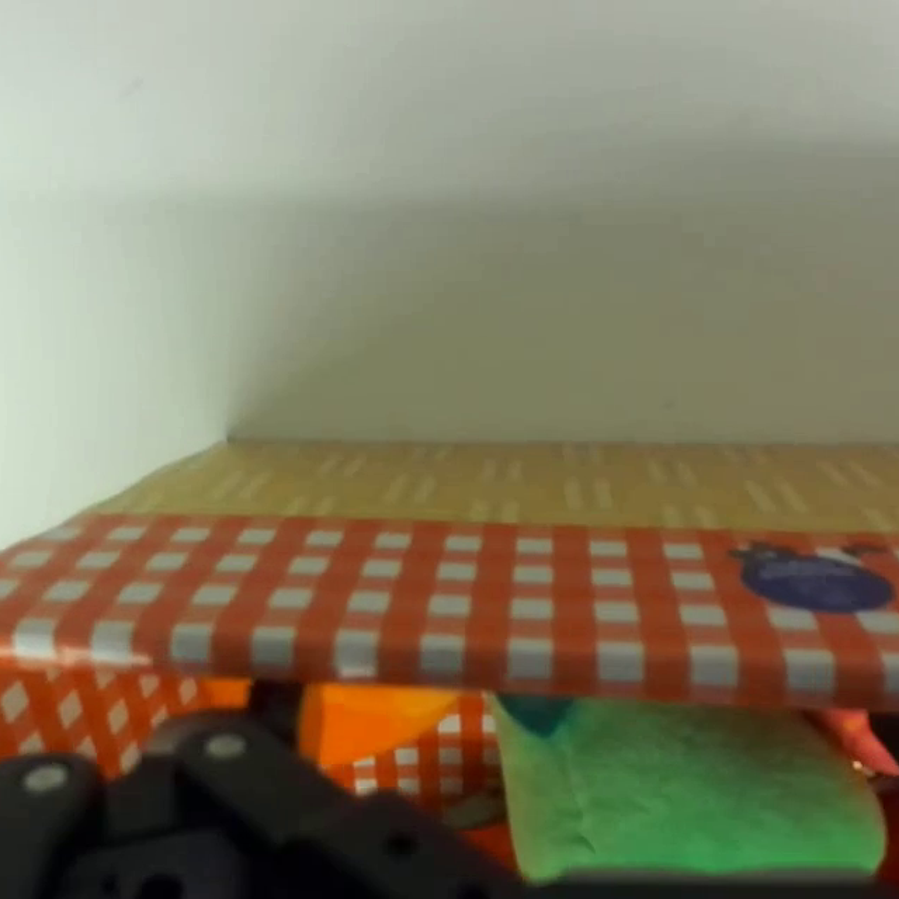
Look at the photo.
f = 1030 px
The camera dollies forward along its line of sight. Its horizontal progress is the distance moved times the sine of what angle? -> around 28°
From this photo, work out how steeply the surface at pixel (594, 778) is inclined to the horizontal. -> around 58°
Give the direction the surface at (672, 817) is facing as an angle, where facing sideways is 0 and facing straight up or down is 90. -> around 35°
